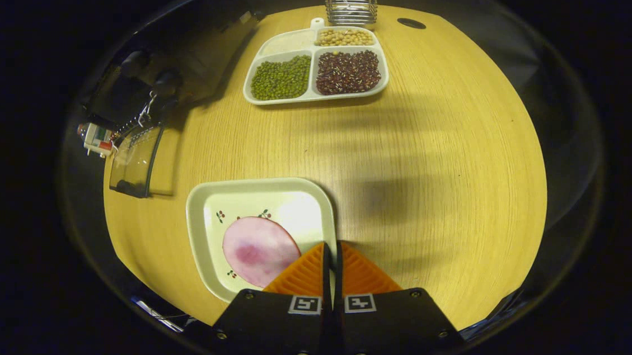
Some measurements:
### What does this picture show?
A gripper with orange fingers is over a wooden table that holds a pale tray with a pink oval item on it and a divided tray of beans.

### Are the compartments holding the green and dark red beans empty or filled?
Filled with beans

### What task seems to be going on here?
The gripper seems to be handling the pink oval item on the pale tray.

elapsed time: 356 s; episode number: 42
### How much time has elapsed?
The elapsed time is 356 s.

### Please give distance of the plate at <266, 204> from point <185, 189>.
The plate at <266, 204> and point <185, 189> are 5.7 in apart.

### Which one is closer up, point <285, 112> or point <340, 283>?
Point <285, 112> and point <340, 283> differ in depth, and the closer of them is point <340, 283>.

